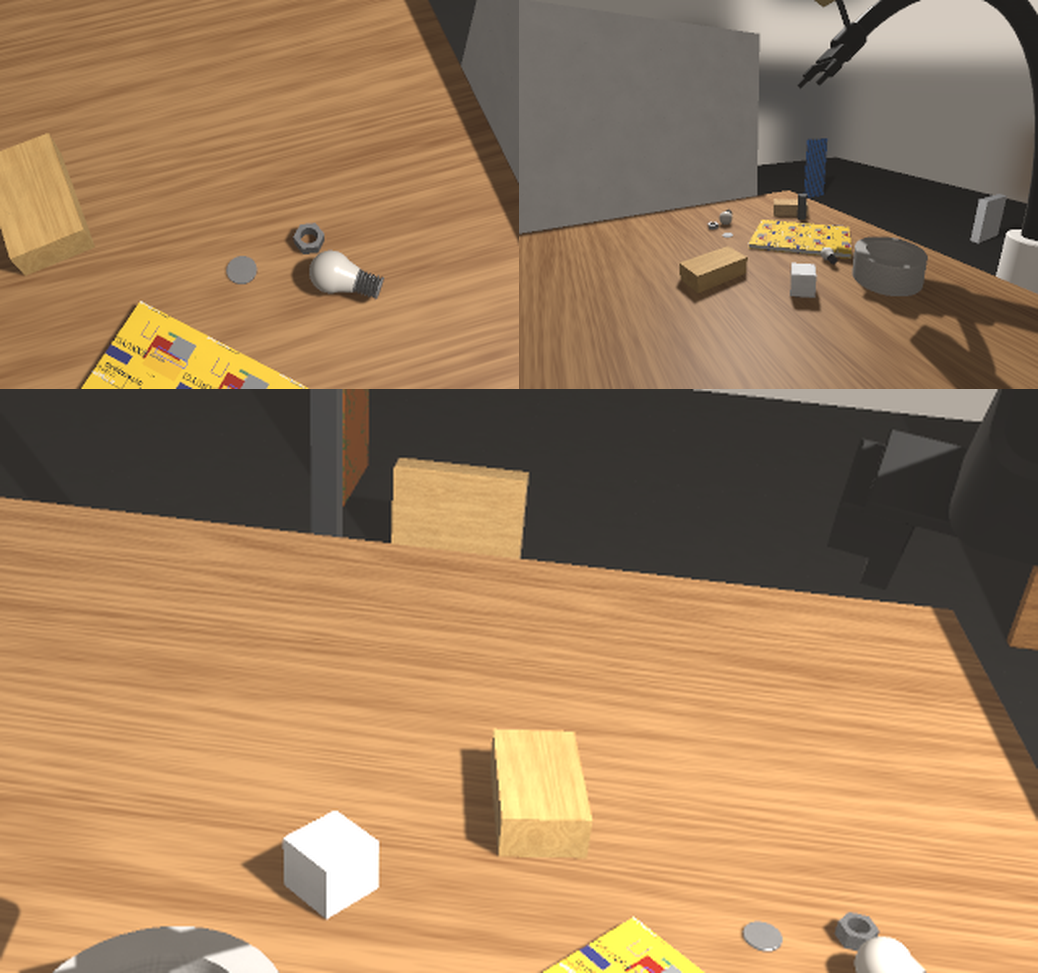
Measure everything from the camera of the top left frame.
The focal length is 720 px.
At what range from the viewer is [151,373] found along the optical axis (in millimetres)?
467

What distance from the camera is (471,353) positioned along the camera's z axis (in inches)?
18.26

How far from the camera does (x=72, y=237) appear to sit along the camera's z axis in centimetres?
50.7

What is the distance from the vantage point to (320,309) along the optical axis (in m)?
0.489

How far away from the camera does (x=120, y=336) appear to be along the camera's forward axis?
18.99 inches
